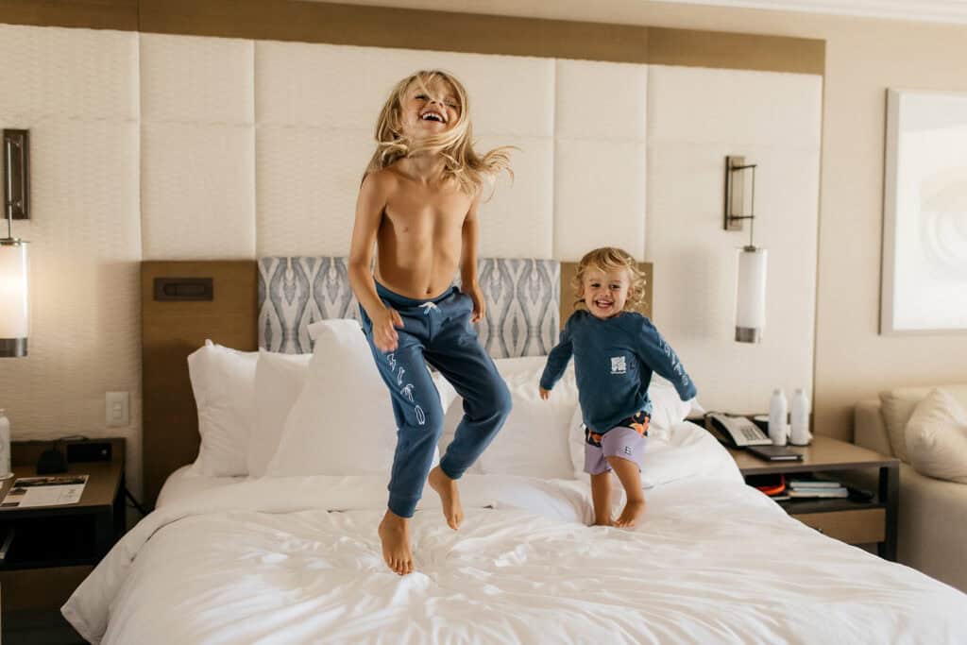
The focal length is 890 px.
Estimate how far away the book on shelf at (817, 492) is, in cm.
330.9
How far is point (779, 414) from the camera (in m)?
3.488
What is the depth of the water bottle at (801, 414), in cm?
355.9
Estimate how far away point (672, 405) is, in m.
3.172
